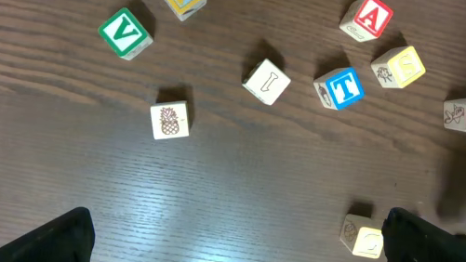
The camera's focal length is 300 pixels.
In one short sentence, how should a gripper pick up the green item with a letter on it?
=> Line the fingers up with two opposite sides, close gently and lift straight up.
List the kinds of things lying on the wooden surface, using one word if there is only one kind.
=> Blocks
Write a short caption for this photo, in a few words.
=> Colourful blocks scattered on dark wood
